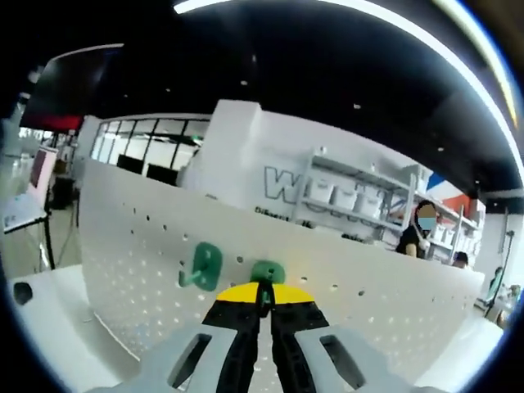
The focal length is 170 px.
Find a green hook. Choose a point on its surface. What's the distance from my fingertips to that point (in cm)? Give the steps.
Where the fingertips would meet: at (279, 273), depth ≈ 12.8 cm
Green hook: at (267, 272), depth ≈ 12.1 cm
Forward = object depth - fingertip depth = 12.1 - 12.8 = -0.7 cm
Right of the fingertips ≈ -1.0 cm
Down from the fingertips ≈ -0.4 cm
Straight-line distance = √(forward² + right² + down²) = √((-0.7)² + (-1.0)² + (-0.4)²) = 1.3 cm
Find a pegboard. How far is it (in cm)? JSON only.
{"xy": [123, 246], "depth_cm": 15.3}
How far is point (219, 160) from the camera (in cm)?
247.8
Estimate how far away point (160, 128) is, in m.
3.423
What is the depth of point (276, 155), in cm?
261.2
